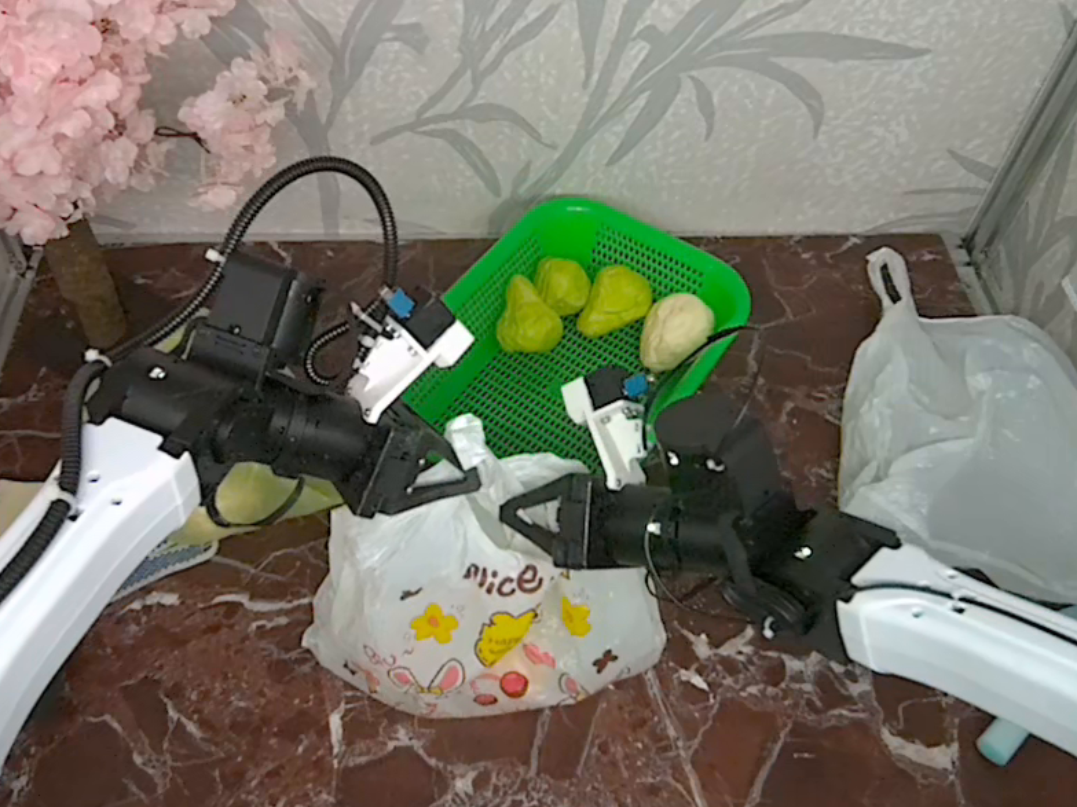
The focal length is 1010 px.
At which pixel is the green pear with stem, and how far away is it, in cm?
(526, 326), 107.1 cm
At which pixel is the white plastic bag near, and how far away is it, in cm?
(991, 426), 98.1 cm
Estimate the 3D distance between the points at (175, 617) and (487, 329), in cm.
43.3
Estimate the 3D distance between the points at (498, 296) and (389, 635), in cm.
44.7
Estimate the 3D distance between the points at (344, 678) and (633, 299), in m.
0.493
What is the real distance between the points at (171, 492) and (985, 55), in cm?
99.0
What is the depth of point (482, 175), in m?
1.203
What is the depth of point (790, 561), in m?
0.613
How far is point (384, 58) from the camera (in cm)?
108.7
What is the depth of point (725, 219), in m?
1.258
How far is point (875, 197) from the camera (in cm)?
124.0
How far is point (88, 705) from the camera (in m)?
0.879
